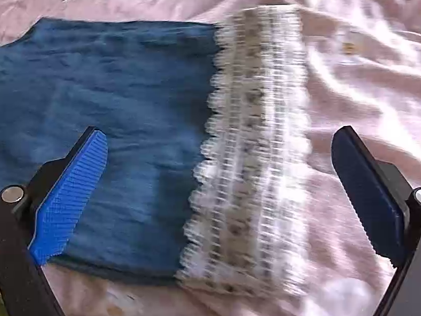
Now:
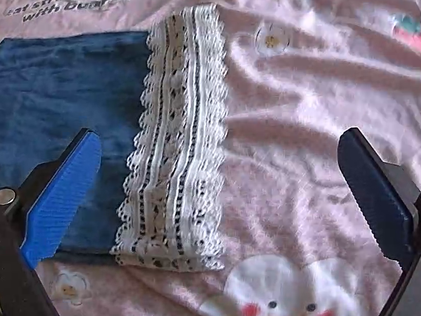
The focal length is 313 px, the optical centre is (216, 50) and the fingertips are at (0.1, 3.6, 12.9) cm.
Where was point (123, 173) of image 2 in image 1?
[190, 186]
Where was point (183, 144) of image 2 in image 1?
[264, 157]
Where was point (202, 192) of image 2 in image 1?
[291, 213]
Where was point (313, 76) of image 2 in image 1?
[389, 90]
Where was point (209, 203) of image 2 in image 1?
[297, 226]
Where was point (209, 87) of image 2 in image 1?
[291, 95]
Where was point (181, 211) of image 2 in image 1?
[268, 235]
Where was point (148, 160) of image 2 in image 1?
[221, 173]
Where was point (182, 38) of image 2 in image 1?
[258, 38]
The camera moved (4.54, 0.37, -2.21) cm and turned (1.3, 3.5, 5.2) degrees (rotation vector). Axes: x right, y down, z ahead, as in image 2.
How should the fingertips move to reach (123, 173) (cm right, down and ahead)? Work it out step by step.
Match in image 1: (190, 186)
Lens distortion: too large to triangulate
Depth by eye ≈ 19.9 cm
Right of the camera ≈ -6.4 cm
Down from the camera ≈ 8.6 cm
Offset = (right, down, depth) − fingertips = (-6.4, 8.6, 19.9) − (0.1, 3.6, 12.9) = (-6.5, 5.0, 7.0) cm
Would the fingertips close on that exact spot? no
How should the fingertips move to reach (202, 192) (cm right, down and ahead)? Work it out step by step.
Match in image 1: (291, 213)
Lens distortion: too large to triangulate
Depth by eye ≈ 16.7 cm
Right of the camera ≈ -0.8 cm
Down from the camera ≈ 8.2 cm
Offset = (right, down, depth) − fingertips = (-0.8, 8.2, 16.7) − (0.1, 3.6, 12.9) = (-0.9, 4.6, 3.8) cm
Would the fingertips close on that exact spot? no
